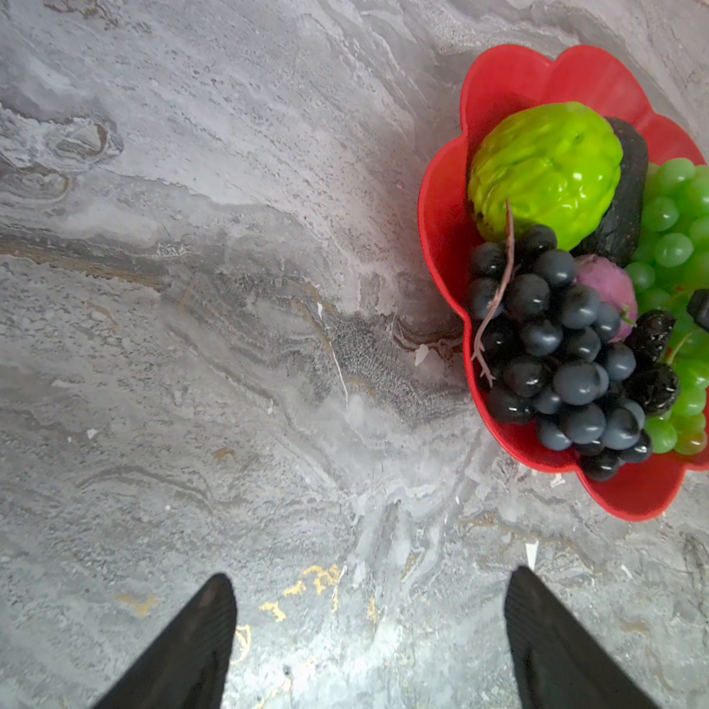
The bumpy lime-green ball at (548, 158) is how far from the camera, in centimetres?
Approximately 19 centimetres
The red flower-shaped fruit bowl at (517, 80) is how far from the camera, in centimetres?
Approximately 22 centimetres
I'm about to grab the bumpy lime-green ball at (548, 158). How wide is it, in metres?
Approximately 0.07 metres
